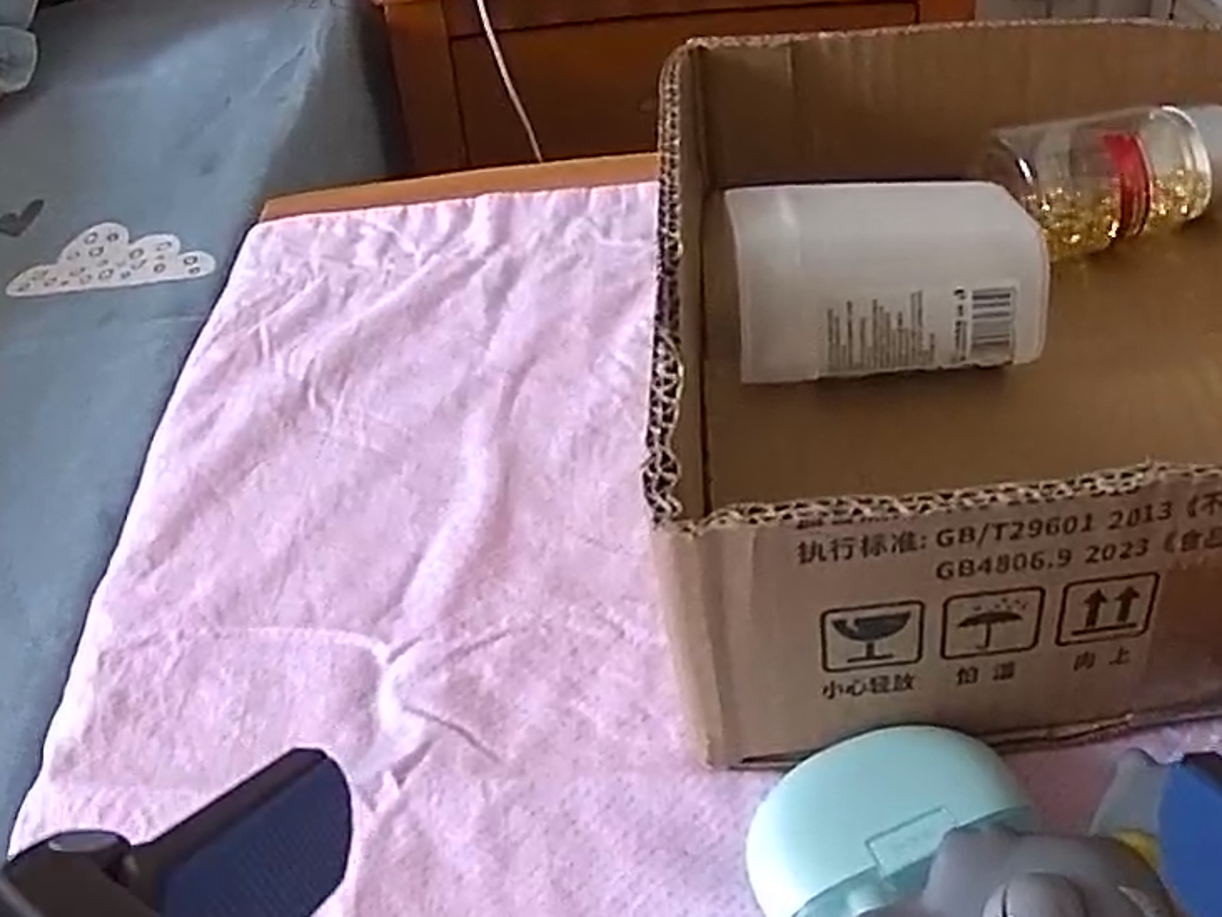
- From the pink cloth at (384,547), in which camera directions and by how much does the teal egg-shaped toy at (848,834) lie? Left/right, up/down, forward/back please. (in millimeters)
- 119 millimetres right; 49 millimetres down; 96 millimetres back
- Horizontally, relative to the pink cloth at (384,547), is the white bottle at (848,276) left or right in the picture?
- right
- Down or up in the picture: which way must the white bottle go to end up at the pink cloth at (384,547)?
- down
